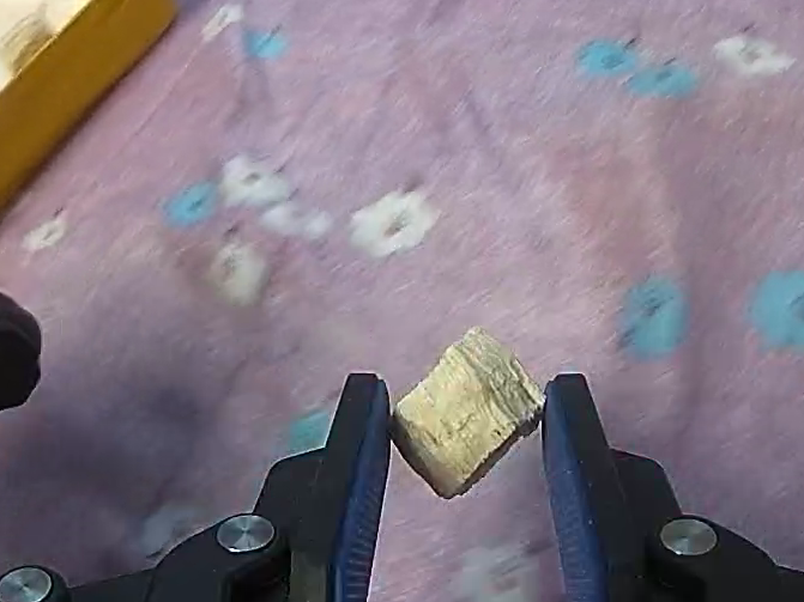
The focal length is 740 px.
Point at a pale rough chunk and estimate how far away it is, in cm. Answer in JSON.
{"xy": [478, 402], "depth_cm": 11.2}
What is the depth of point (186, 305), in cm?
21.5
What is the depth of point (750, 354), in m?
0.17
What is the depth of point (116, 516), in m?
0.17
